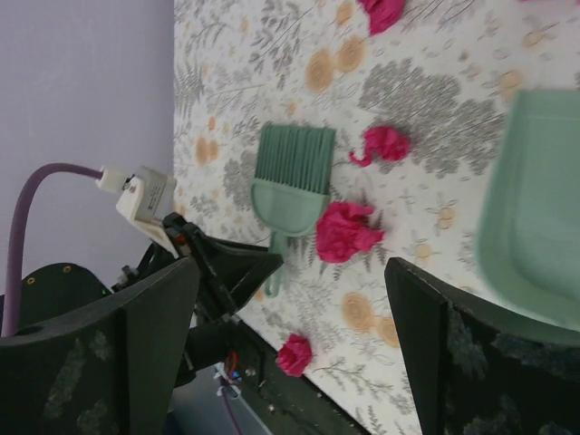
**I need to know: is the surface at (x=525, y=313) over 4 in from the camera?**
yes

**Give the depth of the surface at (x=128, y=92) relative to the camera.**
64.4 cm

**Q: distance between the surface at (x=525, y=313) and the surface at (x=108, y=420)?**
20.8 cm

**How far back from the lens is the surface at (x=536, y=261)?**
22.0 cm

